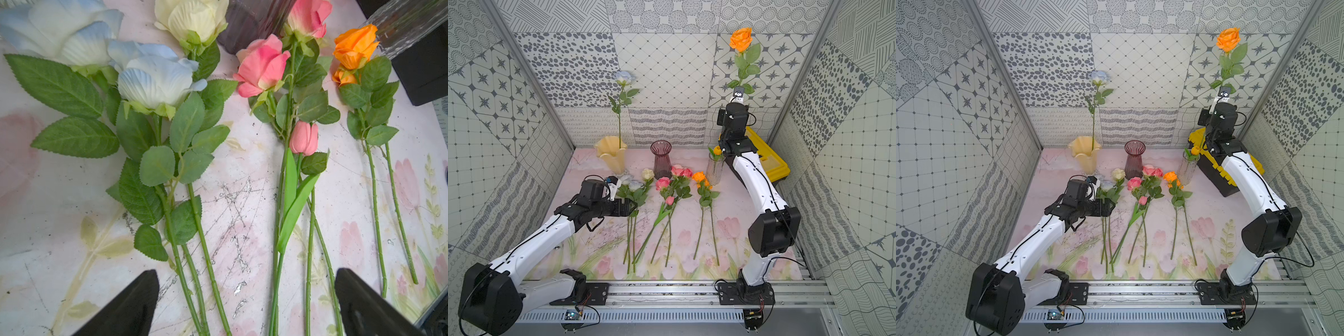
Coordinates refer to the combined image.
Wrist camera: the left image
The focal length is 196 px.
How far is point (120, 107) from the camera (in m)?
0.178
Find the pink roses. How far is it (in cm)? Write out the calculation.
Location: (261, 64)
Opposite edges: (243, 58), (282, 78)
Apparent size = sqrt((282 - 243)**2 + (78 - 58)**2) = 44 px
Real size ~ 5.5 cm
Depth = focal length * real size / apparent size = 196 * 5.5 / 44 = 24.5 cm
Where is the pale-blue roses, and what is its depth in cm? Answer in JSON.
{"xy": [155, 79], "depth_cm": 15.8}
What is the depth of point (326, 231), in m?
0.296
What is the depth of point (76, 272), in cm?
16.8
